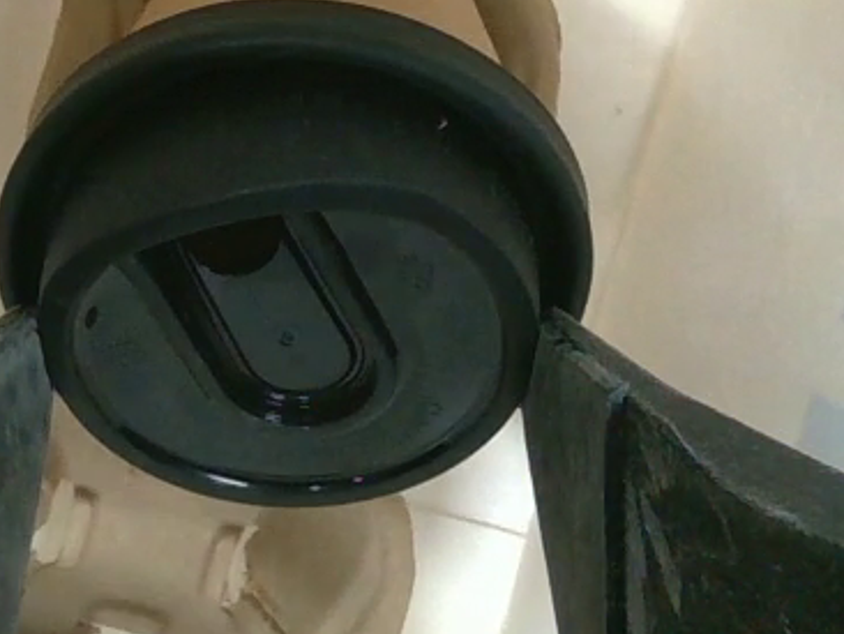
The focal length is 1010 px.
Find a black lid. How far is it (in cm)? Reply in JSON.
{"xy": [291, 236], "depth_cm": 14.0}
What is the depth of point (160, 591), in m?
0.284
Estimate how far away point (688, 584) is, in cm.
8.7
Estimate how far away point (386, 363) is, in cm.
14.4
